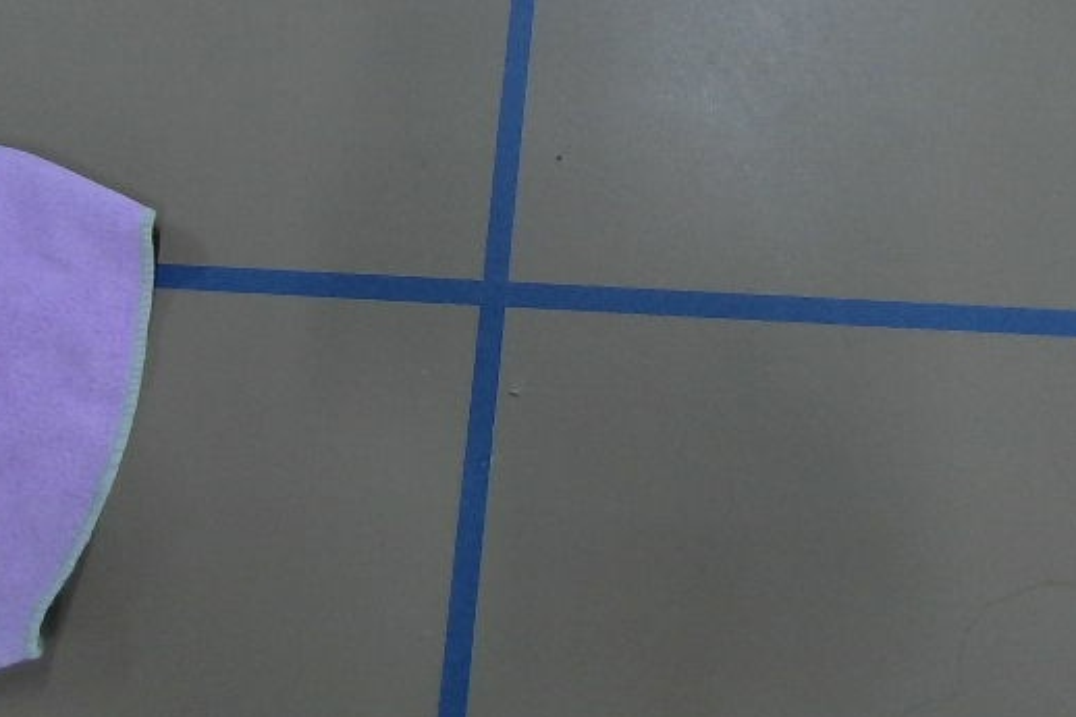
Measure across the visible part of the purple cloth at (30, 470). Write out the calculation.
Actual size ≈ 18.6 cm
Opposite edges: (30, 156), (30, 657)
Apparent size = 657 − 156 = 501 px
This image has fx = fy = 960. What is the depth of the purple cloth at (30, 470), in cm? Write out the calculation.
Distance from the camera = focal length × actual size / apparent size = 960 × 18.6 / 501 = 35.6 cm
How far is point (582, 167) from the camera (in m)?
0.381
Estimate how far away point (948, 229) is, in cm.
36.6
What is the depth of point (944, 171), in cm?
37.2
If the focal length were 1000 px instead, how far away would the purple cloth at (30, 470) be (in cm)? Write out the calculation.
Distance from the camera = focal length × actual size / apparent size = 1000 × 18.6 / 501 = 37.1 cm
